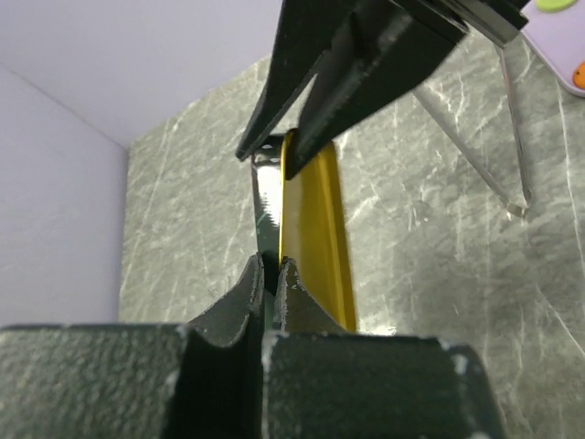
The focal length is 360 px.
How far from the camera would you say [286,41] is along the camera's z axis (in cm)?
11.4

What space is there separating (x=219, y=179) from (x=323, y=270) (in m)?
0.470

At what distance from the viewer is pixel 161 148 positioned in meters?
0.738

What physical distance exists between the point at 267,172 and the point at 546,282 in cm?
32.4

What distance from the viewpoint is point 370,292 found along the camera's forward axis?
1.358 feet

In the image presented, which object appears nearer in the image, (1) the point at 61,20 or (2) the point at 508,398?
(2) the point at 508,398

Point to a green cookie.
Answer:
(553,4)

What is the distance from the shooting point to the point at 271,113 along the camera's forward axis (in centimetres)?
13.5

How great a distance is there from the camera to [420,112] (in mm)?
478

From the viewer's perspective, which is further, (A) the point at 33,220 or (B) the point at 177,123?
(B) the point at 177,123

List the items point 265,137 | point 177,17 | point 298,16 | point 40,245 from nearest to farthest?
1. point 298,16
2. point 265,137
3. point 40,245
4. point 177,17

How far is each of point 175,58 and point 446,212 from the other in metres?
0.560

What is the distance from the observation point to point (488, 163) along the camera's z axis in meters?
0.407

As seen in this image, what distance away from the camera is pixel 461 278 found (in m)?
0.374

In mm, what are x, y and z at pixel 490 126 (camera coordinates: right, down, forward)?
(238, -113, 423)

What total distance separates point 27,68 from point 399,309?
74.0 cm

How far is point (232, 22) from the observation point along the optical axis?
0.631 m

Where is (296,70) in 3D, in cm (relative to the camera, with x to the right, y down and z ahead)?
(0.2, -5.1, 12.2)
